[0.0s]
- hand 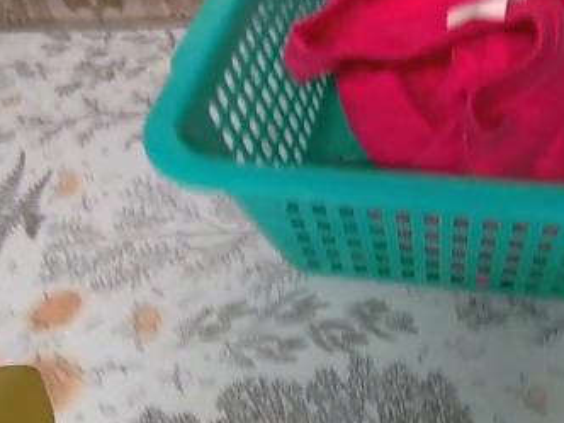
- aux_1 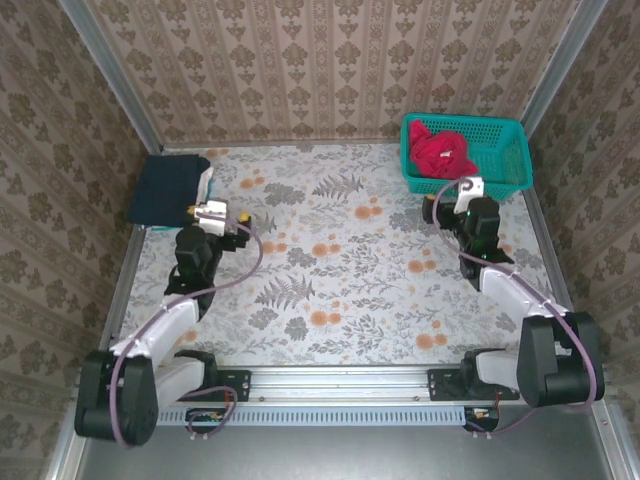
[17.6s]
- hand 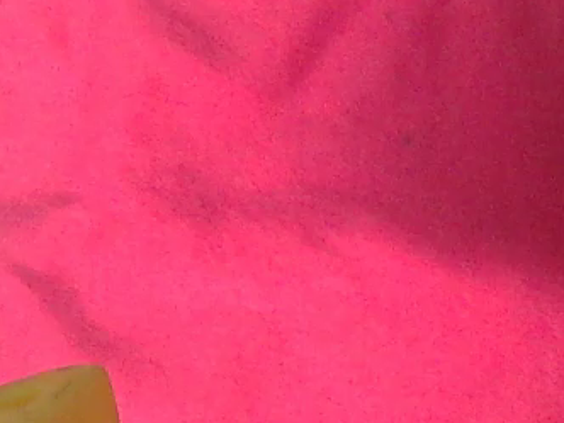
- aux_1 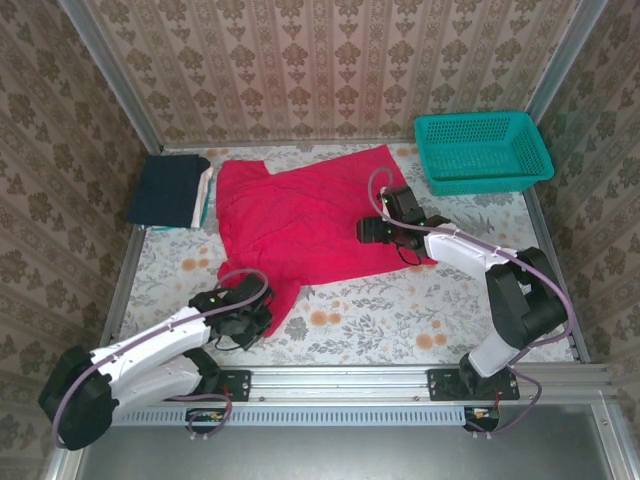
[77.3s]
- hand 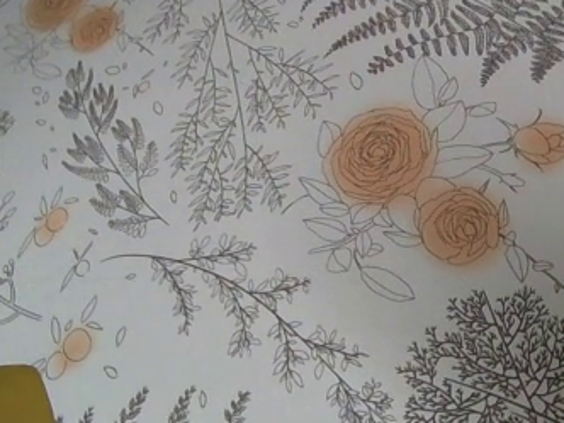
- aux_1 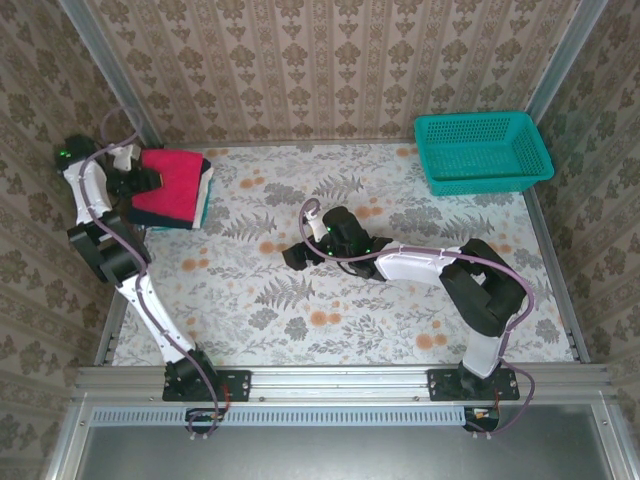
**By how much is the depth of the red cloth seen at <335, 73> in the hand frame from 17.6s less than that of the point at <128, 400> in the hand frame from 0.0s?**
11.0 centimeters

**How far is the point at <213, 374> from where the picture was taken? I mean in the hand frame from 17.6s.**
roughly 19.5 centimeters

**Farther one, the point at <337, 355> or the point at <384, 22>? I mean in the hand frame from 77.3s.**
the point at <384, 22>

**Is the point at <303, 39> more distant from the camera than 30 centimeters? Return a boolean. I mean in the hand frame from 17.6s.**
false

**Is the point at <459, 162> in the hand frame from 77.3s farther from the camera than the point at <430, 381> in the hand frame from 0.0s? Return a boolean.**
false

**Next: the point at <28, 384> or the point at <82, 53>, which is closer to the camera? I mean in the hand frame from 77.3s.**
the point at <28, 384>

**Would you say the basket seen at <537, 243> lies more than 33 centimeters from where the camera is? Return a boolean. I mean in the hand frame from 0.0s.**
false

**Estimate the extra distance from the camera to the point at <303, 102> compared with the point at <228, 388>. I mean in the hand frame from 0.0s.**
roughly 6.0 centimeters

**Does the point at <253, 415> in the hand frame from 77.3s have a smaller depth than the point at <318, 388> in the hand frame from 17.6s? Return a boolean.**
false

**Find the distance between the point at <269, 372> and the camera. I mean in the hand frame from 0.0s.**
roughly 29.5 centimeters

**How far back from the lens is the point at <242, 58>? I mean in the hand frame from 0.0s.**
roughly 29.7 centimeters

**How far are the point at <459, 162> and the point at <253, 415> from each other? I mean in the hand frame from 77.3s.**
roughly 10.6 centimeters

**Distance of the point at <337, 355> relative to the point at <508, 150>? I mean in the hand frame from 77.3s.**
roughly 8.8 centimeters

